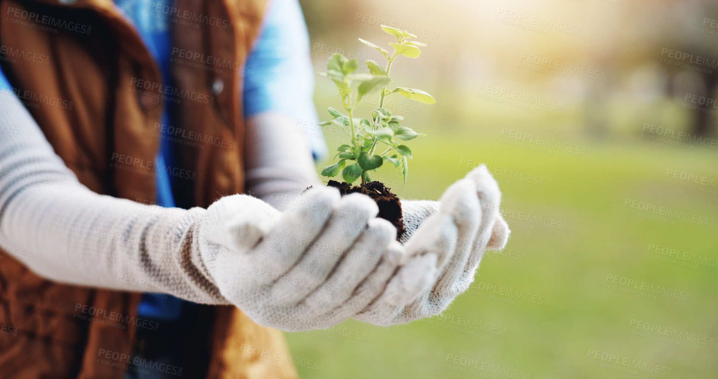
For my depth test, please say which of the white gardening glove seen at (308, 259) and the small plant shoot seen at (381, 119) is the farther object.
The small plant shoot.
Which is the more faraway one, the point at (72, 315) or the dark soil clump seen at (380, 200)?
The point at (72, 315).
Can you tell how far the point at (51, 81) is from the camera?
562 millimeters.
